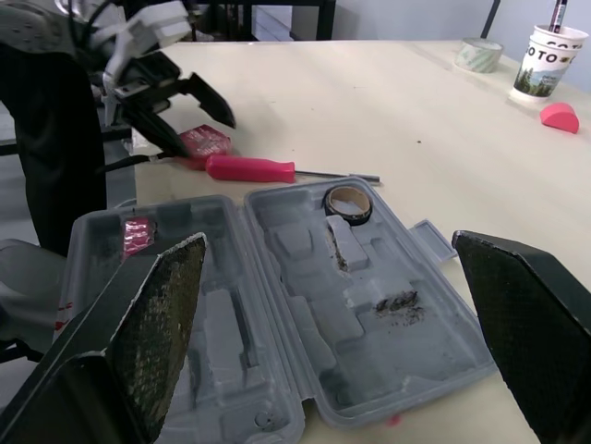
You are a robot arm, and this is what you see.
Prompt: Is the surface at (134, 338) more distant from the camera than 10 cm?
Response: no

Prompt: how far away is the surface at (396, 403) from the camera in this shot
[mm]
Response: about 191 mm

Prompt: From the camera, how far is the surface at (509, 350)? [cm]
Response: about 7.6 cm

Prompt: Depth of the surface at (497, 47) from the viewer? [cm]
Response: about 62.2 cm

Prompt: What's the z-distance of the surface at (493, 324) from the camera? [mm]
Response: about 82 mm

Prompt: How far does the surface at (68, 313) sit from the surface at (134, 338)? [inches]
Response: about 7.5 in

